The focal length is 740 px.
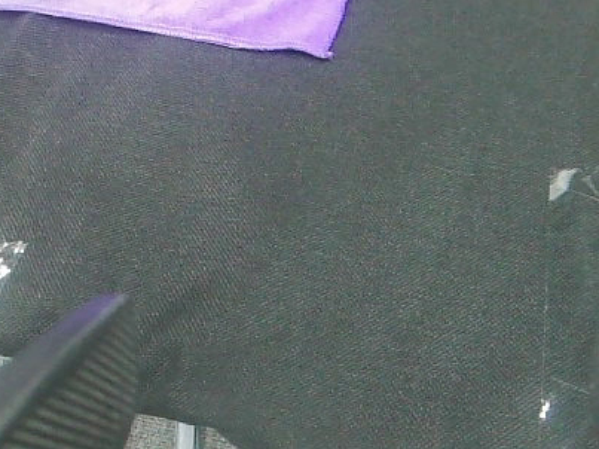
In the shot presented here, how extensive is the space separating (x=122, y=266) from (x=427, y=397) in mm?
161

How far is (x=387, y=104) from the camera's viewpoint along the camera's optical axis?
41.0 centimetres

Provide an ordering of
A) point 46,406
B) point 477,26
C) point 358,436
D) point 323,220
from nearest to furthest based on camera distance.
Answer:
point 46,406 → point 358,436 → point 323,220 → point 477,26

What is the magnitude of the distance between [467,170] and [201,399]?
17.2 centimetres

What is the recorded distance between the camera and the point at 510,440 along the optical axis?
12.59 inches

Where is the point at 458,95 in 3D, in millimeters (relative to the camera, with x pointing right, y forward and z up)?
(89, 406, 72)

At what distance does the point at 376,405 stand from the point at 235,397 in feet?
0.208

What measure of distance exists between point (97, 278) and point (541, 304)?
0.214 meters

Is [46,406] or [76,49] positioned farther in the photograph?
[76,49]

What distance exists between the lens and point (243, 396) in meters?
0.346

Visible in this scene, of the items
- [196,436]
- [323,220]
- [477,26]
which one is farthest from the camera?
[196,436]

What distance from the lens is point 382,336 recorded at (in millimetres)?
347

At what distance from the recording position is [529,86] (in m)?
0.404

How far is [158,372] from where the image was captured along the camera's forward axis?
14.01 inches

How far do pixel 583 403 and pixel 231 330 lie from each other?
0.526ft

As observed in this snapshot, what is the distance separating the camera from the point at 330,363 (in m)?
0.345

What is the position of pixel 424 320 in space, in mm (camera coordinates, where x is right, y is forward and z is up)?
(58, 348, -44)

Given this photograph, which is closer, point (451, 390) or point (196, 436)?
point (451, 390)

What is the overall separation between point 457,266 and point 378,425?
0.272ft

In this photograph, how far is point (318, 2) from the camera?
453 millimetres

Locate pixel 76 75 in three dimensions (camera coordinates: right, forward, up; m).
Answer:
(-0.130, 0.445, 0.088)

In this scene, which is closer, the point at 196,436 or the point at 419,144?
the point at 419,144

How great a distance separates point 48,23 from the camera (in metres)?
0.469
